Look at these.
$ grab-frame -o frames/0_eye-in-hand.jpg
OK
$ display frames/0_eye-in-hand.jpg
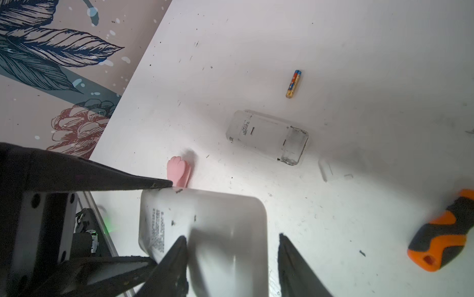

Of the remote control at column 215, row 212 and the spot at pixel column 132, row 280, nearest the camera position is the remote control at column 215, row 212.
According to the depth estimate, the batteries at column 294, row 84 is 27.1cm from the camera.
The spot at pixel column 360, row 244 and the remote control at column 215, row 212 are 19.8cm apart.
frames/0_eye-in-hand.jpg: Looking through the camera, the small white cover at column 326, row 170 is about 22.8cm away.
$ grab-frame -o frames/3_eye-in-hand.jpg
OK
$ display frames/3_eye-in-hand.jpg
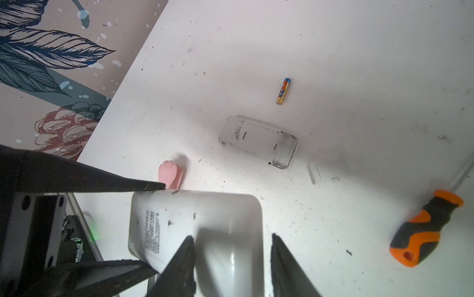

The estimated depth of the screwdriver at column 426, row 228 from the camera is 16.8cm.
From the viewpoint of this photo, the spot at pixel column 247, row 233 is 8.1cm away.
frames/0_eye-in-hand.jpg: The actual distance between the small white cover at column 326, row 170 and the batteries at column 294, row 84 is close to 13.2cm.
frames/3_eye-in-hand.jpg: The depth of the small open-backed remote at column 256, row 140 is 27.1cm.
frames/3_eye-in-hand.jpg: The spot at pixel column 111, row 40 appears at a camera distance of 53.4cm.
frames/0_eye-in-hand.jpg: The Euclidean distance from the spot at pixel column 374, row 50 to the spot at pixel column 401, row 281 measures 25.7cm.
